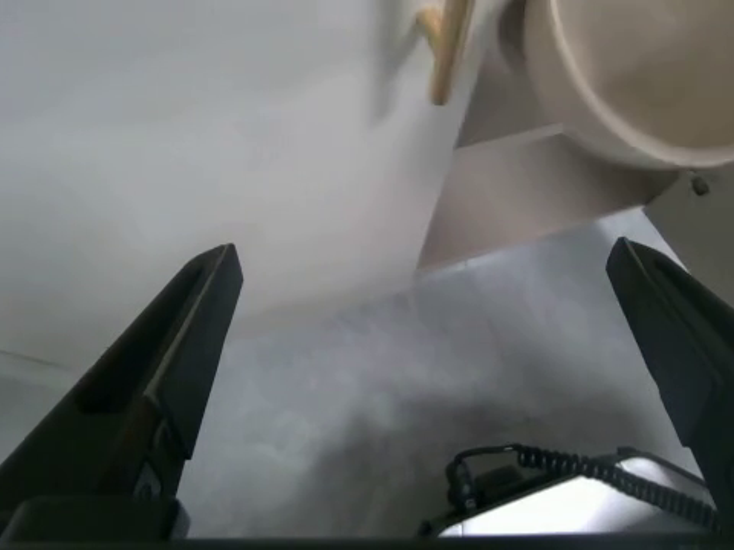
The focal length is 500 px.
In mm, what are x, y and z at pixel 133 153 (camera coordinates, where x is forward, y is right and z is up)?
(225, -103, 54)

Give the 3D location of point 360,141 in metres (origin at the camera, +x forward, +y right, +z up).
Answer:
(0.283, -0.004, 0.076)

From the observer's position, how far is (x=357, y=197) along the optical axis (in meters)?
0.355

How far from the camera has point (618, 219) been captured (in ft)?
2.687

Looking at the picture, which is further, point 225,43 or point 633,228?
point 633,228

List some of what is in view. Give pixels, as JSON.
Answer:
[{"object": "large bowl", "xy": [667, 77]}]

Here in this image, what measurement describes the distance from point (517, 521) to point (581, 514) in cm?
6.4

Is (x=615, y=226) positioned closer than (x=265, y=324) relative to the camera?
No

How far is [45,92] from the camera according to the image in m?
0.179

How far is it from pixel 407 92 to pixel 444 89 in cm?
4.4

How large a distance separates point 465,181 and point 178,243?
46.4cm

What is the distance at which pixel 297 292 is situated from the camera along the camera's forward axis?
521 mm

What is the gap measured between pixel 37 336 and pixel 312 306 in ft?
0.884

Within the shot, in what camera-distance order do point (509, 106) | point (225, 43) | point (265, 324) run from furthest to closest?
point (265, 324)
point (509, 106)
point (225, 43)

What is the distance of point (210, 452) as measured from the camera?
685 mm

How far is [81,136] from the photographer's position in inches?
8.08

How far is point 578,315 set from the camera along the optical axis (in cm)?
76.6

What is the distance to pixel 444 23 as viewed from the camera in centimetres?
18.4
